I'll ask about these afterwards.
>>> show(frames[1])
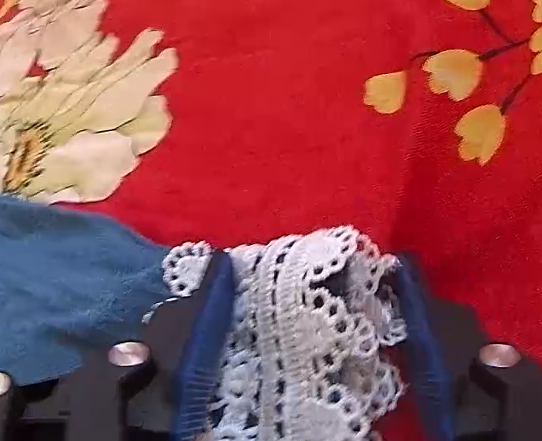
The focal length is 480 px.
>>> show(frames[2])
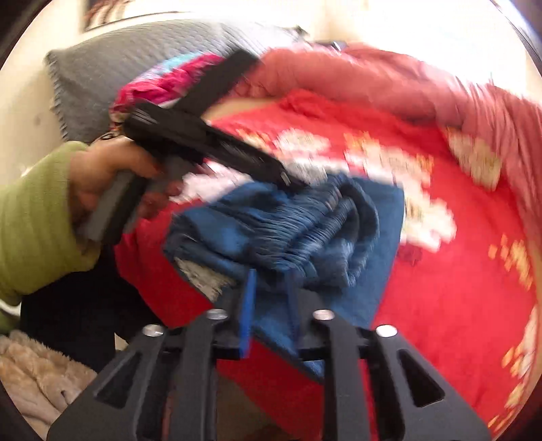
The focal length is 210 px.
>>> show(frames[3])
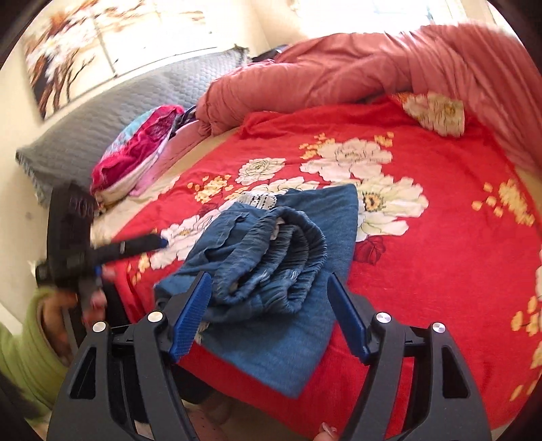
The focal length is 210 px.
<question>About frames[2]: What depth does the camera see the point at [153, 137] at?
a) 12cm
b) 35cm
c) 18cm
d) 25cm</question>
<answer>a) 12cm</answer>
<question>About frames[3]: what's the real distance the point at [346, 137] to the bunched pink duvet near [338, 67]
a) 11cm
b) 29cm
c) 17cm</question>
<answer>b) 29cm</answer>
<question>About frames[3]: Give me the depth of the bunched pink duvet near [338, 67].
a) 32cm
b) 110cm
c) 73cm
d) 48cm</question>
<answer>d) 48cm</answer>
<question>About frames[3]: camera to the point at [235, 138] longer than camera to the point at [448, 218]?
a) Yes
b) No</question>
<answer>a) Yes</answer>
